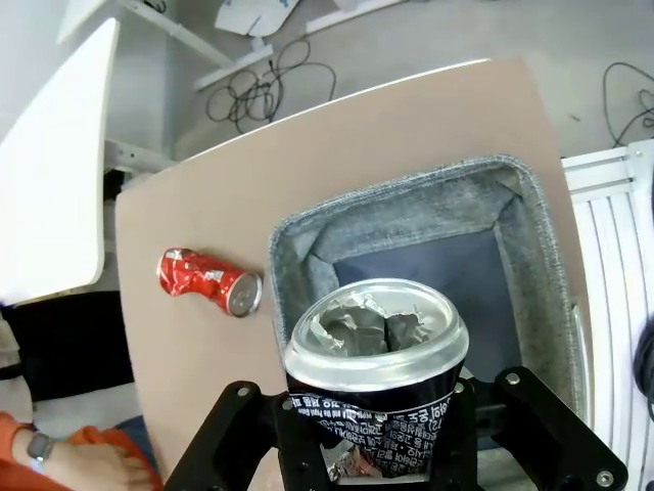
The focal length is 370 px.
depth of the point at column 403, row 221 ~33.1 cm.
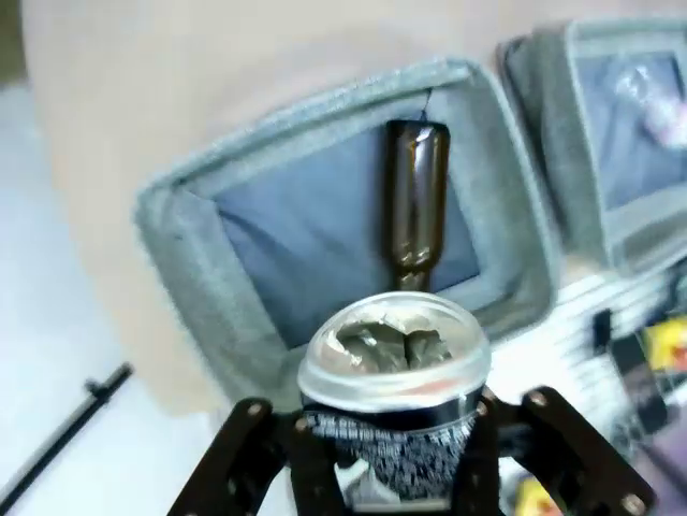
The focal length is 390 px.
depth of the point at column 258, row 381 ~34.3 cm.
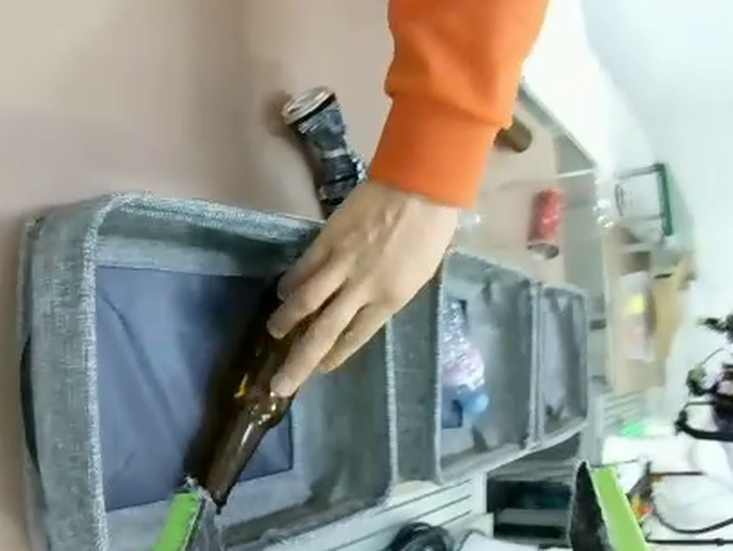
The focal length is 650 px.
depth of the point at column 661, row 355 ~246.8 cm.
